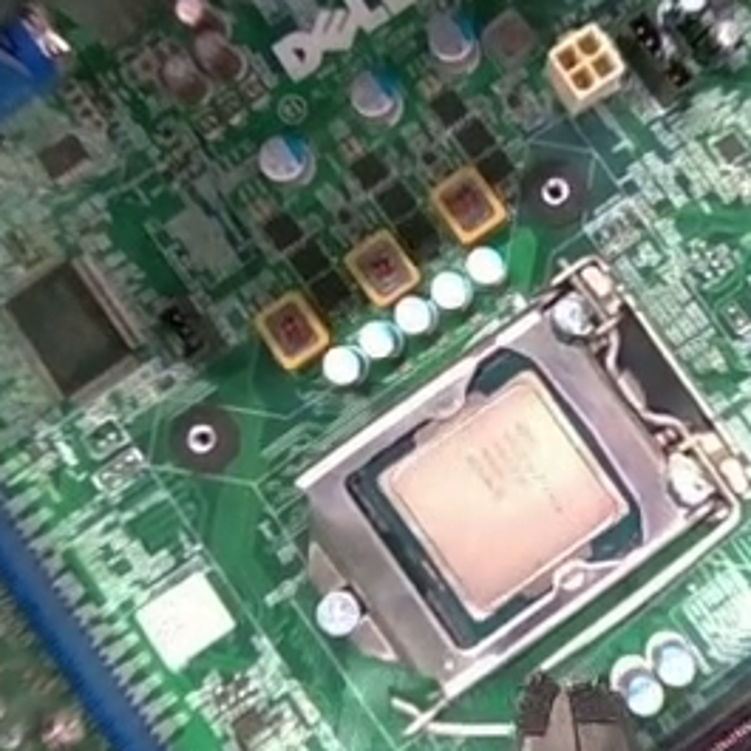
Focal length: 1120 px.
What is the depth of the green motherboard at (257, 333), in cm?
19.6
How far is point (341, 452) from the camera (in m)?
0.191
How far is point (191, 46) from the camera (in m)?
0.193
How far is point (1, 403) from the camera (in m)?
0.194
